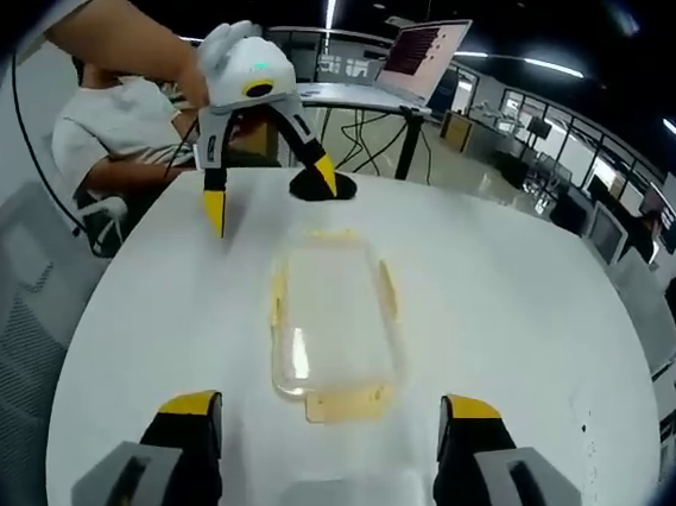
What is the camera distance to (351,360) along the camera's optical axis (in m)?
0.189

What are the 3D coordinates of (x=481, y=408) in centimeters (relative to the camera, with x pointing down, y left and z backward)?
(6.2, -6.1, -7.6)

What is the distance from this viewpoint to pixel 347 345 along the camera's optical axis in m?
0.200

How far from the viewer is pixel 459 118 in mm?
3634

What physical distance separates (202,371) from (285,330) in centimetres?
7.9

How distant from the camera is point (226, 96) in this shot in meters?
0.169

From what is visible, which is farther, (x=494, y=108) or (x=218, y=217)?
(x=494, y=108)

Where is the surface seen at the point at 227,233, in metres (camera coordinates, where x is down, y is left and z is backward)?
(-0.026, 0.134, -0.285)

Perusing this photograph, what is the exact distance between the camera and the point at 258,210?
0.329 meters

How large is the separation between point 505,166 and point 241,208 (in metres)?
4.824

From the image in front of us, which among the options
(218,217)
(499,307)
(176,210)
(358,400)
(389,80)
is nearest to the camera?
(358,400)

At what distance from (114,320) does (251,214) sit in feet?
0.713

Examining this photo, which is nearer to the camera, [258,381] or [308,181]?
[258,381]

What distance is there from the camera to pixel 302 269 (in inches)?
10.16

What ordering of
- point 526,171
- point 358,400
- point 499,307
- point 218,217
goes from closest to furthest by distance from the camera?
1. point 358,400
2. point 218,217
3. point 499,307
4. point 526,171

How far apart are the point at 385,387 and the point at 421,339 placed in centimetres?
6.3

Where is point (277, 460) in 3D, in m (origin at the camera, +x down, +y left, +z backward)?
(0.138, 0.039, -0.122)

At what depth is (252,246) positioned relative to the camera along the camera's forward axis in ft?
0.897

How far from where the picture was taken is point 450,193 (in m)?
0.489

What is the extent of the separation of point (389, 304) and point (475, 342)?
103 mm

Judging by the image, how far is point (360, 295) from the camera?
9.56 inches

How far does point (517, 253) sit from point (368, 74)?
5.002 metres

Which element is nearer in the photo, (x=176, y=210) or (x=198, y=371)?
(x=198, y=371)
